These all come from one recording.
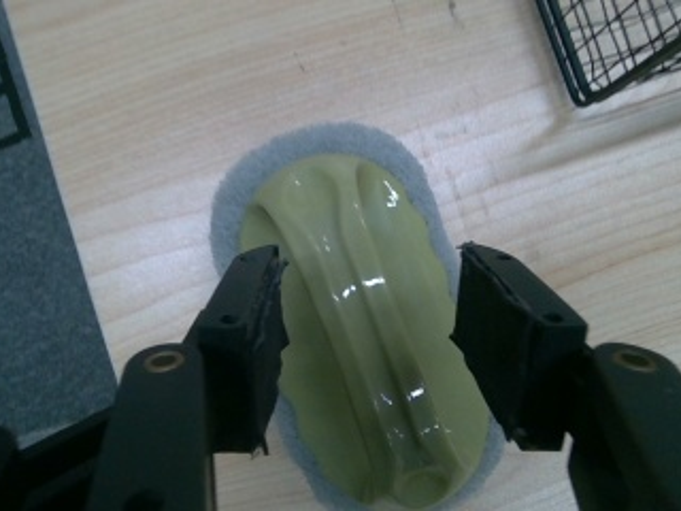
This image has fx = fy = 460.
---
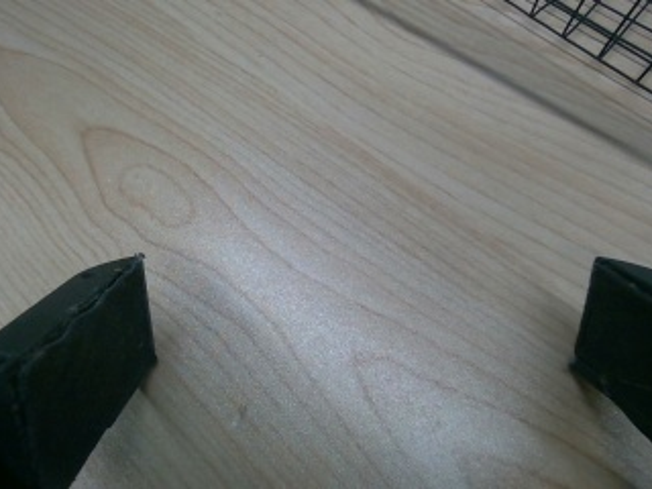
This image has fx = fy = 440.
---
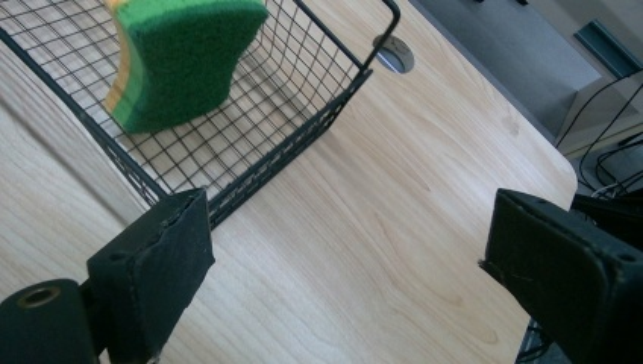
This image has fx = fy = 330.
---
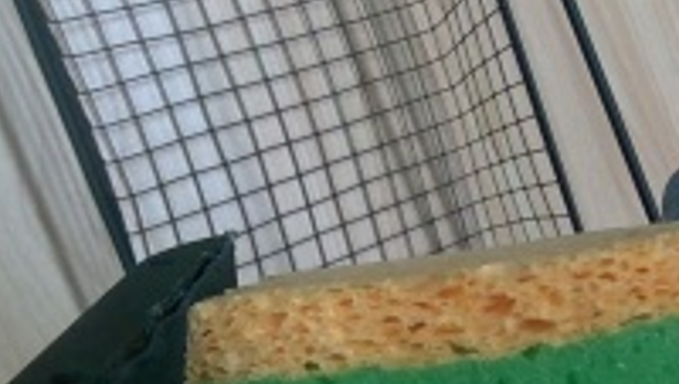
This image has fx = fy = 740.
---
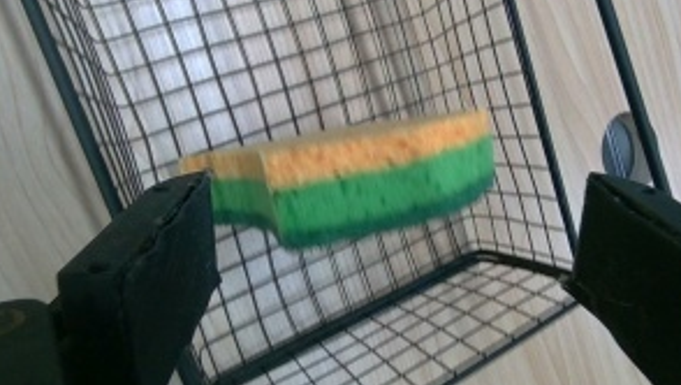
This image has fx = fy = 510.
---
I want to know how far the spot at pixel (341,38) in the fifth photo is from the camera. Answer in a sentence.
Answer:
The depth is 23cm.
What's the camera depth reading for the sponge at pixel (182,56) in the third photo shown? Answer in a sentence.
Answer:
The depth is 16cm.
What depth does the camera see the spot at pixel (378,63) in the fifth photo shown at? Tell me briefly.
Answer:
Roughly 24cm from the viewpoint.
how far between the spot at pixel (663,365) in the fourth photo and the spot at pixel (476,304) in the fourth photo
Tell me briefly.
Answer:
Estimated: 2cm.
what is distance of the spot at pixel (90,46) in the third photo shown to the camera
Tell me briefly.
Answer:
About 22cm from the camera.
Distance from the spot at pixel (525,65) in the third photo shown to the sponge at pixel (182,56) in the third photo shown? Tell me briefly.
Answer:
173cm
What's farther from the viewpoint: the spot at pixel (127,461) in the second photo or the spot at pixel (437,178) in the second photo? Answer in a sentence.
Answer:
The spot at pixel (437,178) in the second photo is the more distant one.
